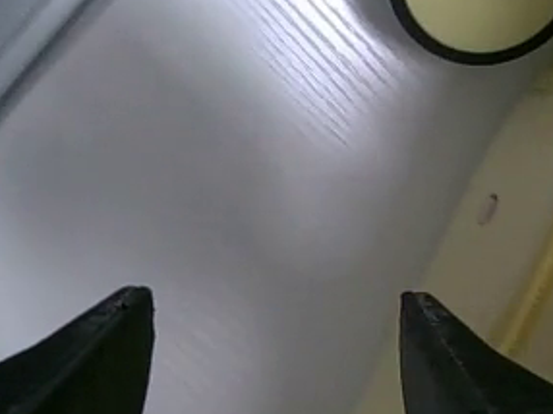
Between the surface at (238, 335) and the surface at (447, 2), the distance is 0.14 m.
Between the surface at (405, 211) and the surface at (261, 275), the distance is 0.06 m.
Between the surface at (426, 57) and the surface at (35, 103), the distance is 0.14 m.
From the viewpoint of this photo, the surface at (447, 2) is 0.24 m away.
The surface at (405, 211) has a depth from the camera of 0.28 m.
